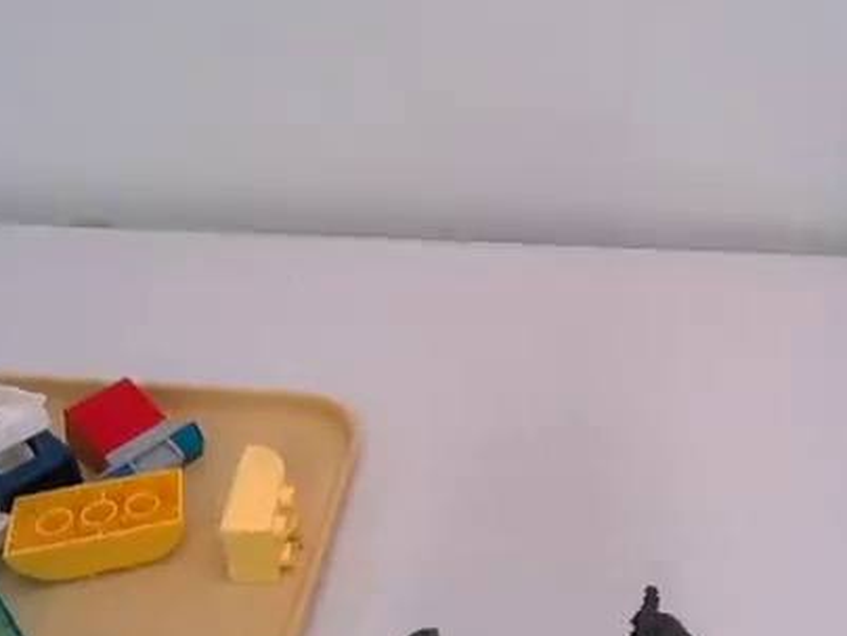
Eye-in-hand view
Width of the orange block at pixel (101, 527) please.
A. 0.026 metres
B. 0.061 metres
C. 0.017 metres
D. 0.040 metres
D. 0.040 metres

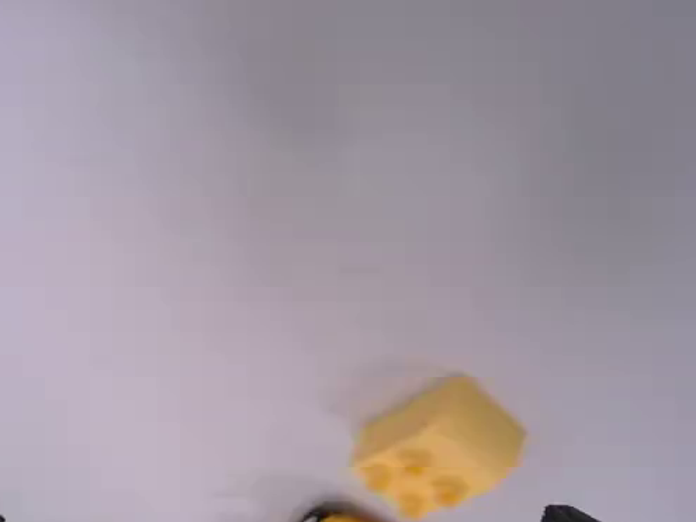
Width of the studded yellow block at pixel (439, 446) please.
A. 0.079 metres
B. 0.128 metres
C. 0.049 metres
C. 0.049 metres

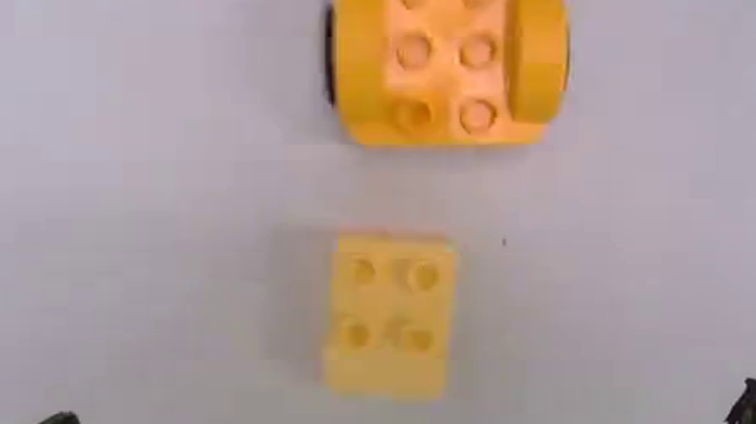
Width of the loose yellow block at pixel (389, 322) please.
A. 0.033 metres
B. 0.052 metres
A. 0.033 metres

